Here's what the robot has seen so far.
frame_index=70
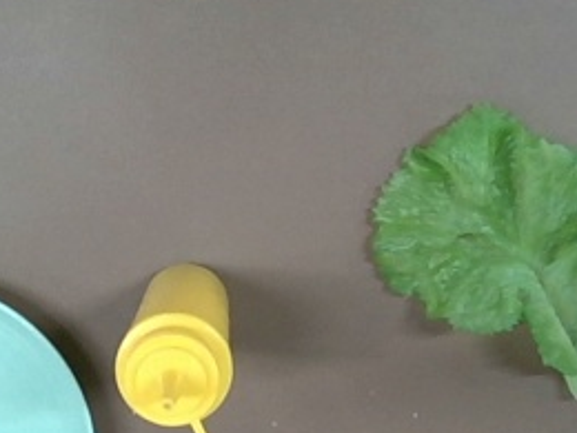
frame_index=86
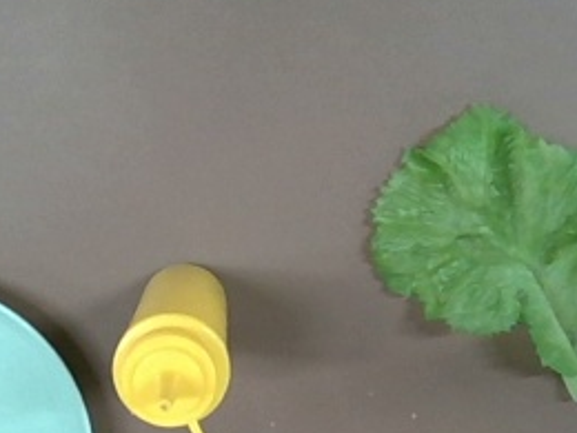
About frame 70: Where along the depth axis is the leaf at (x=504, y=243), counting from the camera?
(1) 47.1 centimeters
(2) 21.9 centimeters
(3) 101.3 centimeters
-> (1) 47.1 centimeters
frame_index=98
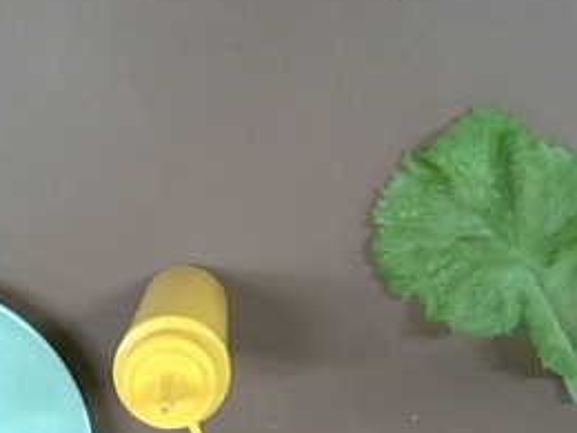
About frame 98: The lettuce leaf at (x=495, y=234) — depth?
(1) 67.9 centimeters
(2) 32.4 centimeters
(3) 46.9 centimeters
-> (3) 46.9 centimeters
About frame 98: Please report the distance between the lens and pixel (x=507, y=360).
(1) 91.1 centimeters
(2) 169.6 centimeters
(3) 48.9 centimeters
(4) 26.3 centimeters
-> (3) 48.9 centimeters
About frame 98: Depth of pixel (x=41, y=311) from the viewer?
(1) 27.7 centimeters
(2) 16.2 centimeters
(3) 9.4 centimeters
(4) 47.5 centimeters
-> (4) 47.5 centimeters
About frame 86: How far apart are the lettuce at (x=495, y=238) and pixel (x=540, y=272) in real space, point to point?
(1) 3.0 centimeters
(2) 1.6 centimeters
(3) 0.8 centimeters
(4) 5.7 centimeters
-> (1) 3.0 centimeters
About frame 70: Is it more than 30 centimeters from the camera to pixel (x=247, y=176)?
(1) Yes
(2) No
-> (1) Yes
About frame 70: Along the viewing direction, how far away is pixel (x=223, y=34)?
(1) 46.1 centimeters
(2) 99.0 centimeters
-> (1) 46.1 centimeters
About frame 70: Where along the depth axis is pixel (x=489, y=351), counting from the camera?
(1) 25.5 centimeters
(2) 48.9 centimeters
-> (2) 48.9 centimeters
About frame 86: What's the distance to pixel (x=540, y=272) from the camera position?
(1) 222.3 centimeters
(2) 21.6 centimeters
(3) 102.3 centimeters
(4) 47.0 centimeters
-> (4) 47.0 centimeters
